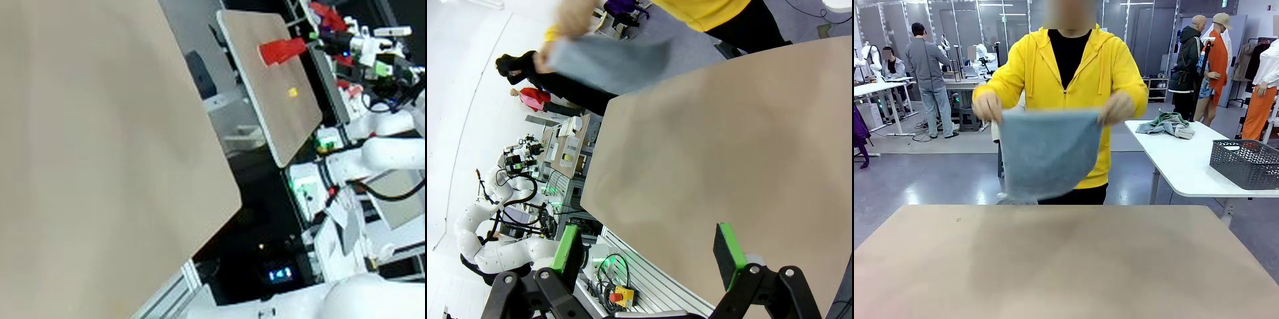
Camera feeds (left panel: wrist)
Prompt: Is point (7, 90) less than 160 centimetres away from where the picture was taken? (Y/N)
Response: Y.

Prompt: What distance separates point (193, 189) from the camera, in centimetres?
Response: 105.6 centimetres or so.

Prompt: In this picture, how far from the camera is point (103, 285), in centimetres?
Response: The camera is 71.2 centimetres from point (103, 285).

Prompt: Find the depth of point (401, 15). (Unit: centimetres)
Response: That's 457.2 centimetres.

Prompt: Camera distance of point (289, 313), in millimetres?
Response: Roughly 1070 millimetres from the viewpoint.

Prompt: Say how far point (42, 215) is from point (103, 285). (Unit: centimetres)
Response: It comes to 12.5 centimetres.

